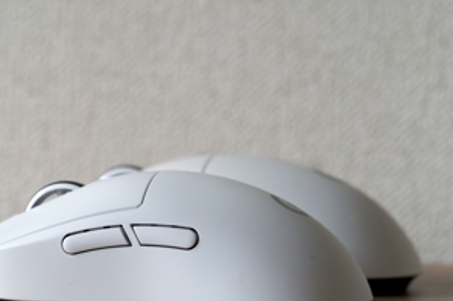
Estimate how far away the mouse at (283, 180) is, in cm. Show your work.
Opposite edges: (170, 160), (406, 289)
True size: about 8.8 cm
Apparent size = sqrt((406 - 170)^2 + (289 - 160)^2) = 269 px
Focal length: about 1900 px
Distance = focal length * true size / apparent size = 1900 * 8.8 / 269 = 62.2 cm
